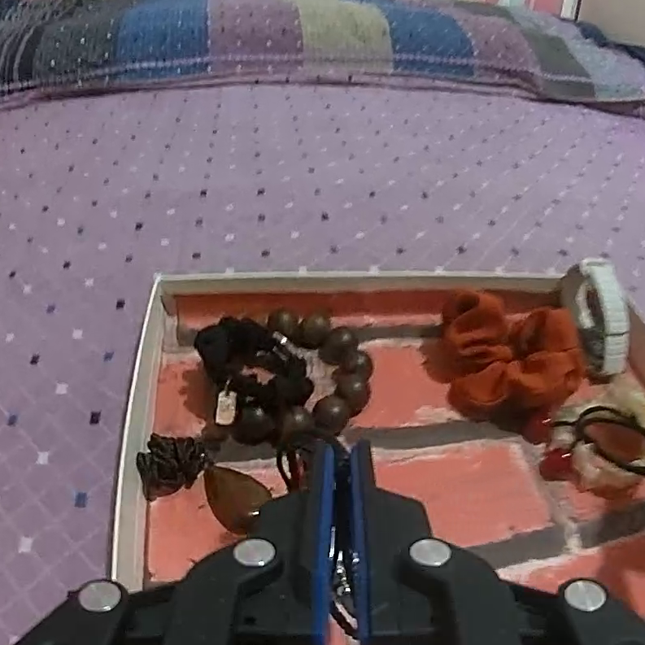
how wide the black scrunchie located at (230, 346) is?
My estimate is 5.7 cm.
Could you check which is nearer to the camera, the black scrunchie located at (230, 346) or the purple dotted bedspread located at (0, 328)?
Pretty sure it's the black scrunchie.
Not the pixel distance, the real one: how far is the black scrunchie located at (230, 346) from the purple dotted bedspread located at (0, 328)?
Just about 18.7 cm.
